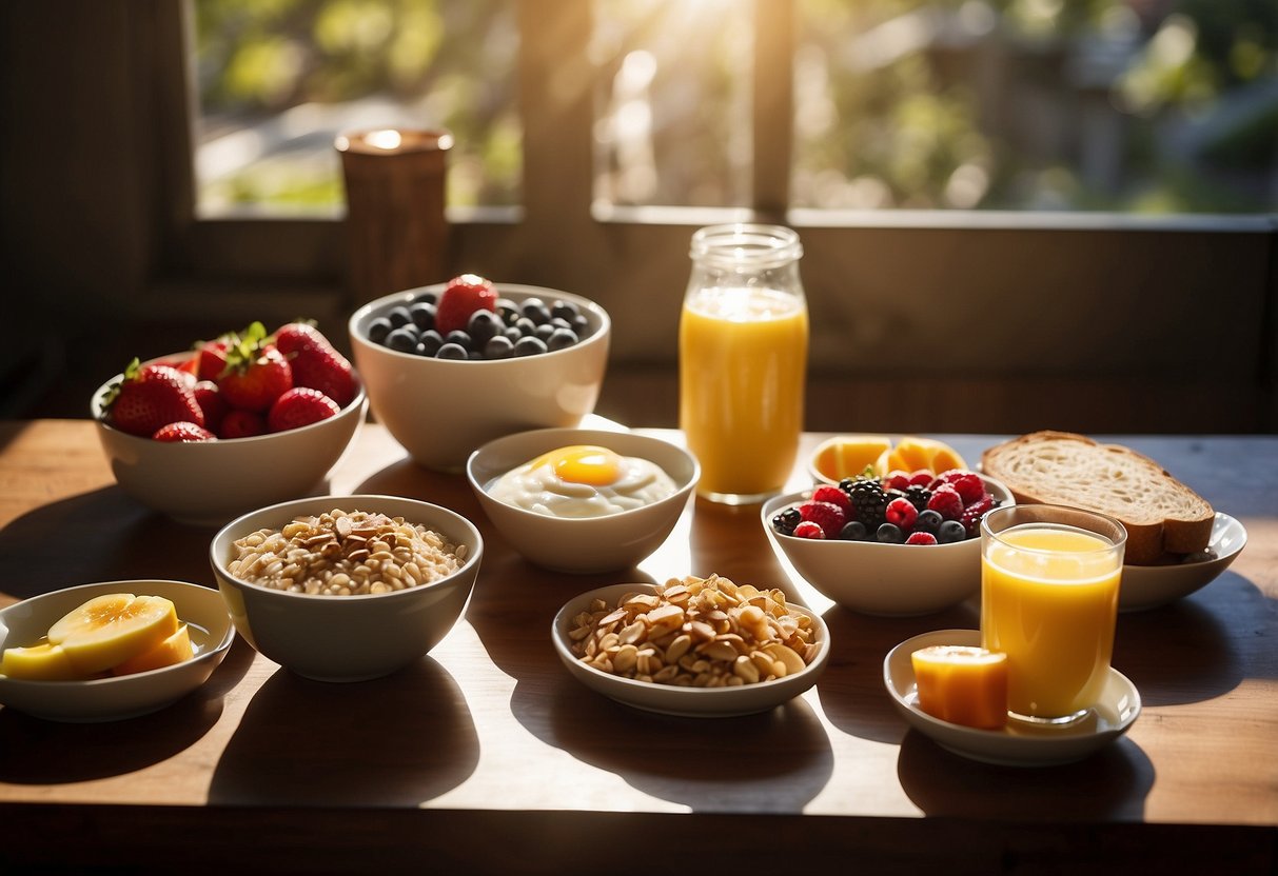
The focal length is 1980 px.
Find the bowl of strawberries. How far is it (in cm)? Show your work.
Location: (229, 421)
Endpoints: (106, 455), (361, 389)
Size in the image = sqrt((361 - 106)^2 + (455 - 389)^2) = 263 px
Actual size: about 15.4 cm
Distance from the camera = focal length * actual size / size in the image = 1980 * 15.4 / 263 = 115.9 cm
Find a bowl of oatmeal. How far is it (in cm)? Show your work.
Location: (346, 582)
Endpoints: (220, 588), (475, 575)
Size in the image = sqrt((475 - 220)^2 + (588 - 575)^2) = 255 px
Actual size: about 12.6 cm
Distance from the camera = focal length * actual size / size in the image = 1980 * 12.6 / 255 = 97.8 cm
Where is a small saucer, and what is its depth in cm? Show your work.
Location: (1011, 734)
Endpoints: (883, 683), (1121, 734)
Size in the image = sqrt((1121 - 883)^2 + (734 - 683)^2) = 243 px
Actual size: about 11.3 cm
Distance from the camera = focal length * actual size / size in the image = 1980 * 11.3 / 243 = 92.1 cm
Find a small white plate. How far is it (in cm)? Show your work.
Location: (682, 694)
Endpoints: (556, 648), (814, 683)
Size in the image = sqrt((814 - 556)^2 + (683 - 648)^2) = 260 px
Actual size: about 12.4 cm
Distance from the camera = focal length * actual size / size in the image = 1980 * 12.4 / 260 = 94.4 cm
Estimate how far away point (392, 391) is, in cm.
121.1
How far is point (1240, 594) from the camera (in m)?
1.094
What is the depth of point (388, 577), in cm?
96.7
